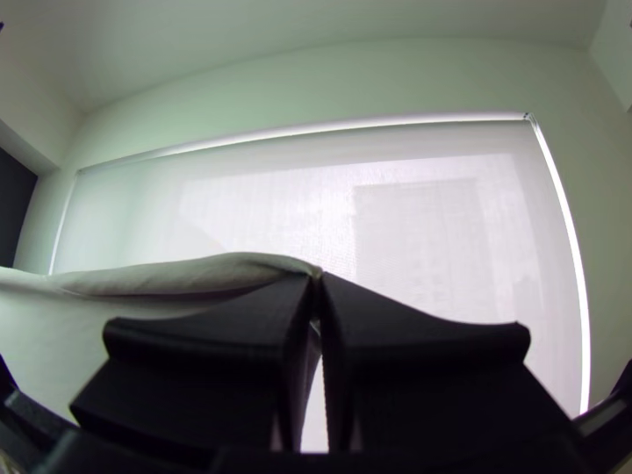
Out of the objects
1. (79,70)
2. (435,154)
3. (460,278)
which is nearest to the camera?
(460,278)

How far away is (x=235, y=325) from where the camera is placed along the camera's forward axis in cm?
5.4

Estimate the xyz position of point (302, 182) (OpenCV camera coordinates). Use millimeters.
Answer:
(-35, -140, 764)

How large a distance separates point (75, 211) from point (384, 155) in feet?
3.72

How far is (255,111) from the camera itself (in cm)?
84.0

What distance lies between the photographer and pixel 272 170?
0.79 metres

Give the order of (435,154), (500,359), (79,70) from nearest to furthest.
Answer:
1. (500,359)
2. (435,154)
3. (79,70)

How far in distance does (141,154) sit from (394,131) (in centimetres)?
82.7

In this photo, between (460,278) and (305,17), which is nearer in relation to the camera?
(460,278)

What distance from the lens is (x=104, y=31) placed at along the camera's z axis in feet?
2.44

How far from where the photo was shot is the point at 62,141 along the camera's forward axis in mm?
1018

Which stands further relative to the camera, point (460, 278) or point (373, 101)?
point (373, 101)

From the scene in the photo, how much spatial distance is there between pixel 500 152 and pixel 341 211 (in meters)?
0.47

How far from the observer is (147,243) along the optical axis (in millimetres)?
789

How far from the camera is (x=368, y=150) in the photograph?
0.76 m

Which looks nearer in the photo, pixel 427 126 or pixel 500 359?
pixel 500 359

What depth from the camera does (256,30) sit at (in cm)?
81.8

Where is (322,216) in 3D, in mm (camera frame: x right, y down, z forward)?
(16, -50, 728)

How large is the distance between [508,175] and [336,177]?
18.43 inches

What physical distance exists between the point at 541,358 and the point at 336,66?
39.92 inches

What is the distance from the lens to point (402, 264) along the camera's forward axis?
666 millimetres

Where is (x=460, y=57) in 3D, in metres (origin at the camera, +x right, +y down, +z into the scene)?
(0.481, -0.575, 0.778)

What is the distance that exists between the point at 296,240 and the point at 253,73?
0.61 metres
